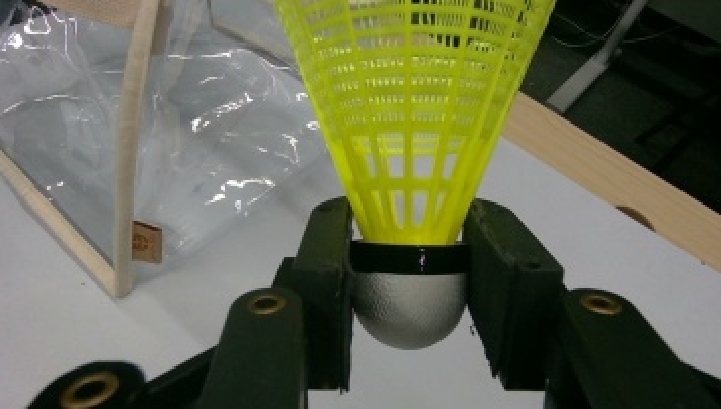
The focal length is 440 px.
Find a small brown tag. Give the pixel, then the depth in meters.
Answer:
(148, 241), 0.273 meters

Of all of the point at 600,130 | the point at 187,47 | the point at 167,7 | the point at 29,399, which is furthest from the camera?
the point at 600,130

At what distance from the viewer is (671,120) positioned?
112.1cm

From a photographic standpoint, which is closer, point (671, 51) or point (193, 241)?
point (193, 241)

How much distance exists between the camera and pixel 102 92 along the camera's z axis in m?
0.38

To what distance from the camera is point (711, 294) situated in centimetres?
33.1

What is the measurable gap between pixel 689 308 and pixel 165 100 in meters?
0.46

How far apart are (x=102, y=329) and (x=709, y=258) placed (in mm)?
485

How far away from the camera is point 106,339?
0.28 metres

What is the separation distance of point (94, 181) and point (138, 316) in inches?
4.73

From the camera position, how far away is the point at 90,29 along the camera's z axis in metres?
0.40

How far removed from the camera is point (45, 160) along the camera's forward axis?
0.34m

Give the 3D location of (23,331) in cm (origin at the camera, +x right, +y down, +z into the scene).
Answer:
(-20.6, 7.8, 27.3)

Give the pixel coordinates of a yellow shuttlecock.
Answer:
(414, 96)

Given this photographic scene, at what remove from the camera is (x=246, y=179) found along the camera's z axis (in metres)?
0.35

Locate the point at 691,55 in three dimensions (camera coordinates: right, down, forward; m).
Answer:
(1.217, -0.547, 1.576)

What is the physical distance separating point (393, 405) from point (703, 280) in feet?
0.88

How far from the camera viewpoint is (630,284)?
0.33 m

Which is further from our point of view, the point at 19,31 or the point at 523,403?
the point at 19,31
